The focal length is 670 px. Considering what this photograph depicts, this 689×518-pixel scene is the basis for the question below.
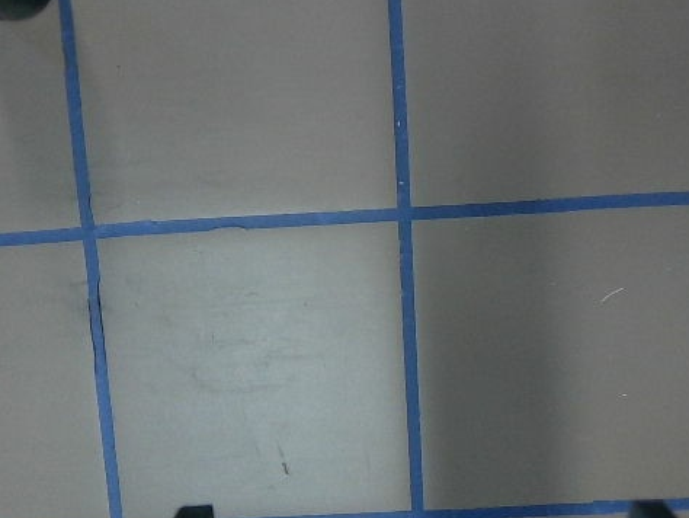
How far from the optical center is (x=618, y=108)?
489 millimetres

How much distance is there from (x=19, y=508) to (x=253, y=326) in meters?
0.243

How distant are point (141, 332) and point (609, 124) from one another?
0.386 metres

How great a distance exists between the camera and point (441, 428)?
0.519 m

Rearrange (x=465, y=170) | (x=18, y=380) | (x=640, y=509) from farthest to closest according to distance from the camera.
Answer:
(x=18, y=380) > (x=465, y=170) > (x=640, y=509)

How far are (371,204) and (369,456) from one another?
0.197 m

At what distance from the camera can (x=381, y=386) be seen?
0.519 metres

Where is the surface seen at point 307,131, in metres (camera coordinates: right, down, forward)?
(-0.027, -0.095, 0.503)

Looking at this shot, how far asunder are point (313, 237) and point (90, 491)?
0.887ft

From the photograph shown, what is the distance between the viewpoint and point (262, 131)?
0.505 m

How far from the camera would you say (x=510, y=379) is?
1.681 ft

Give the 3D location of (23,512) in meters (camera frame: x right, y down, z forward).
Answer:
(-0.257, 0.204, 0.544)

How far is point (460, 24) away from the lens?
490mm

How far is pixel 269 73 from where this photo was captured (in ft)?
1.643

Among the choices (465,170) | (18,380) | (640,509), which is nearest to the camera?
(640,509)

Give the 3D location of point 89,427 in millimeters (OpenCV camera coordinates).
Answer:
(-201, 132, 534)

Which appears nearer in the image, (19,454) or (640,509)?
(640,509)

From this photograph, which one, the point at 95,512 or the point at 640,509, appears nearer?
the point at 640,509

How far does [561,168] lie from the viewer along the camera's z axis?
496mm

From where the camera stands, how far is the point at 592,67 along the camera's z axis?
488 mm

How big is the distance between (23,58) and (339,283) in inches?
11.32

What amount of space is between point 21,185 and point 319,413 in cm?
28.6
